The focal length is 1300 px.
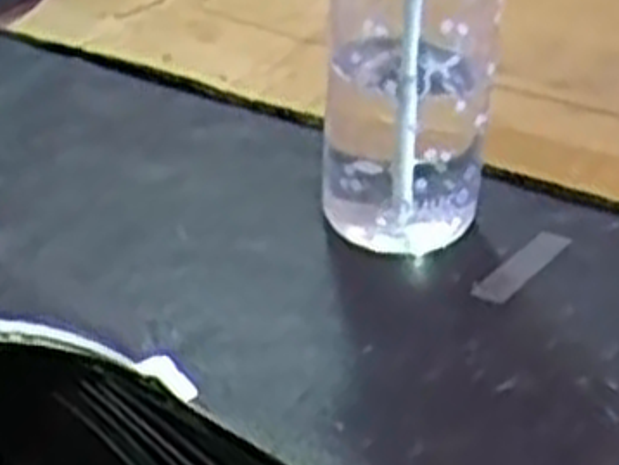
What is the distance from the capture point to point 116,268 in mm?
596

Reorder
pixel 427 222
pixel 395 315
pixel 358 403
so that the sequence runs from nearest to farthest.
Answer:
pixel 358 403 < pixel 395 315 < pixel 427 222

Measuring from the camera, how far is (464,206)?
0.640 m

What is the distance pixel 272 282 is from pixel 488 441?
147mm

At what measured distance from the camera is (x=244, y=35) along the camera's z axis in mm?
839

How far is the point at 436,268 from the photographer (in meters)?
0.618

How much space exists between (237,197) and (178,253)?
0.074m

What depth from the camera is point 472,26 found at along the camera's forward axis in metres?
0.576

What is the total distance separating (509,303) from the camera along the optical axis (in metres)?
0.592

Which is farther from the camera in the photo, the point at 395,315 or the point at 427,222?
the point at 427,222

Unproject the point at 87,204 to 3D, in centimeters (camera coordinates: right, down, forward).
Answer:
(-11.3, -1.4, 66.6)

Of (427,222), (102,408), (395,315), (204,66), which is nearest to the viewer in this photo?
(102,408)

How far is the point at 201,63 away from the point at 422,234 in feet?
0.707

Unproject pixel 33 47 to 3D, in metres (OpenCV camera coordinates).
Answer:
(-0.172, -0.115, 0.813)

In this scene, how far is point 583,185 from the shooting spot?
2.249 ft

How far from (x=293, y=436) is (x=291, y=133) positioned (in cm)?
26.0

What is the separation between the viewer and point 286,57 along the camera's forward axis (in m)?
0.809

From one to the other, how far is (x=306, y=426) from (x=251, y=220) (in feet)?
0.557

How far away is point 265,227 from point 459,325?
0.407 ft

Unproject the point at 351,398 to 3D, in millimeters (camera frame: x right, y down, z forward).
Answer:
(17, 67, 532)

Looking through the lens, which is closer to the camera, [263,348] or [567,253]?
[263,348]

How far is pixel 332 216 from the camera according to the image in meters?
0.647
